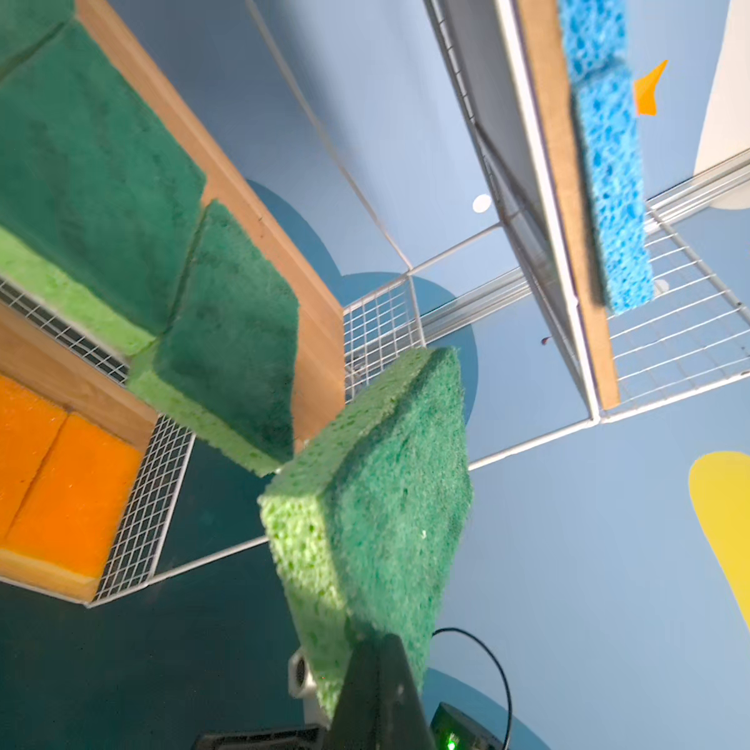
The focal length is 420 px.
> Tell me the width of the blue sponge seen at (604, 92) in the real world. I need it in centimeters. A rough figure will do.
2
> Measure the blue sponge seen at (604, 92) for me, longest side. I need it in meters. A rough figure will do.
0.08
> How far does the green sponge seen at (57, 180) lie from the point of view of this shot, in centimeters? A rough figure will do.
14
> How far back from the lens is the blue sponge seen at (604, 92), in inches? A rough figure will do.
5
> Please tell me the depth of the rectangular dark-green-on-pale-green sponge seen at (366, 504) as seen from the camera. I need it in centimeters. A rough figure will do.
10
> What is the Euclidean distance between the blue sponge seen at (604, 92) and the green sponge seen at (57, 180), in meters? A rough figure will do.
0.17
